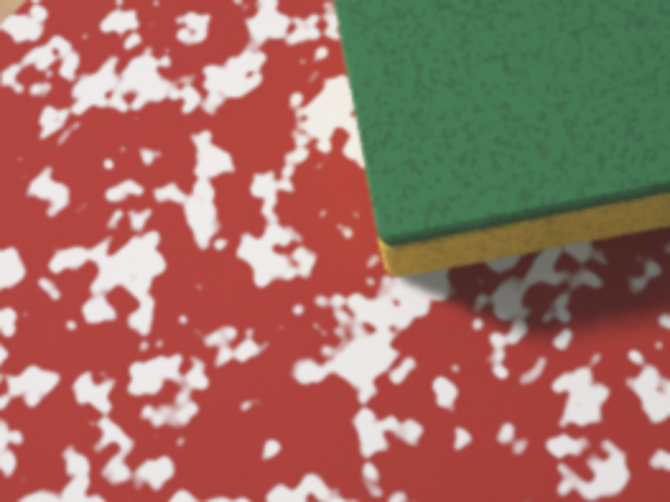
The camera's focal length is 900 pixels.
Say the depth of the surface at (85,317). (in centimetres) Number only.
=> 22.2
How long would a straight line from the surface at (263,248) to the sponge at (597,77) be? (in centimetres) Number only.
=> 8.7
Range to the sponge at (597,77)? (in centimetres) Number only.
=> 19.0
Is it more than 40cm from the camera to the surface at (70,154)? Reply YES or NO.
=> NO
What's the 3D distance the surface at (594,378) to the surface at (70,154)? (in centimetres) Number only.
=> 14.3
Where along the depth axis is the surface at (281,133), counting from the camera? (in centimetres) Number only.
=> 23.0
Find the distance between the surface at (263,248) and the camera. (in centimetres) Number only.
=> 22.2
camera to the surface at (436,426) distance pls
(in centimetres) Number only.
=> 20.5
